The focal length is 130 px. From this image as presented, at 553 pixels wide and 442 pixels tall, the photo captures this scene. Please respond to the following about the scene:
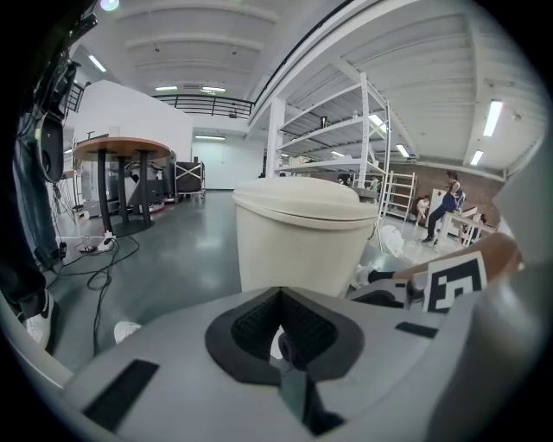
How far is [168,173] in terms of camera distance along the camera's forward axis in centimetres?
189.1

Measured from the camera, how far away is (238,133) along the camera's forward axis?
4.361 m

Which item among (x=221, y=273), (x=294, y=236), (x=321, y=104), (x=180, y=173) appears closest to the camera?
(x=294, y=236)

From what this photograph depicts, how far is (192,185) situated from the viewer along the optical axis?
212.7cm

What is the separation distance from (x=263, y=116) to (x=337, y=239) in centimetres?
423.1

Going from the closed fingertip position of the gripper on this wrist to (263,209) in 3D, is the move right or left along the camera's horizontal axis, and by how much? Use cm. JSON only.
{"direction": "left", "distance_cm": 2.4}

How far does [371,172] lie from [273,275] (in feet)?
6.067

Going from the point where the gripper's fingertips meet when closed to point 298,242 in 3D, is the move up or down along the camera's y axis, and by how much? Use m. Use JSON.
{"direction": "up", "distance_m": 0.033}

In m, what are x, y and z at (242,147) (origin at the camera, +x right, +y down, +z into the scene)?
(-1.541, -3.308, 5.126)

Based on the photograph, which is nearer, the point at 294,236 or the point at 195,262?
the point at 294,236

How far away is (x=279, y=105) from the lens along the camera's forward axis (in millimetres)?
2252

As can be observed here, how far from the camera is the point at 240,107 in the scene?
3.913 m

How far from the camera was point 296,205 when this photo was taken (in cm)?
12.5

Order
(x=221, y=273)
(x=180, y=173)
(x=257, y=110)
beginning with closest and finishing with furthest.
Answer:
(x=221, y=273) < (x=180, y=173) < (x=257, y=110)

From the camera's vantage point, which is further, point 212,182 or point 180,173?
point 212,182

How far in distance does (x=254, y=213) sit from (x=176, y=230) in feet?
3.889

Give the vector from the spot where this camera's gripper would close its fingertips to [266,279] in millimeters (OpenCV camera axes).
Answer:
(-25, 33, 78)

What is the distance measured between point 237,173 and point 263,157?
149.4 centimetres

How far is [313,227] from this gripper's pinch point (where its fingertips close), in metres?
0.056

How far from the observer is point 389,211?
4713 millimetres

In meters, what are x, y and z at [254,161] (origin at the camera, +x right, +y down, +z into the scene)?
(-1.049, -2.799, 5.523)

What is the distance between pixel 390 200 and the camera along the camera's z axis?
4.795 metres

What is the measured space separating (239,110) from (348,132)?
4.777m

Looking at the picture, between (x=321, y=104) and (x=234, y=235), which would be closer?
(x=234, y=235)

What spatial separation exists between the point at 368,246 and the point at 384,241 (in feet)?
1.195

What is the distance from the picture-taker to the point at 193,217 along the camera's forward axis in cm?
137.8

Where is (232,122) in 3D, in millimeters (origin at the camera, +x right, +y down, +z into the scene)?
(-1625, -3590, 3822)
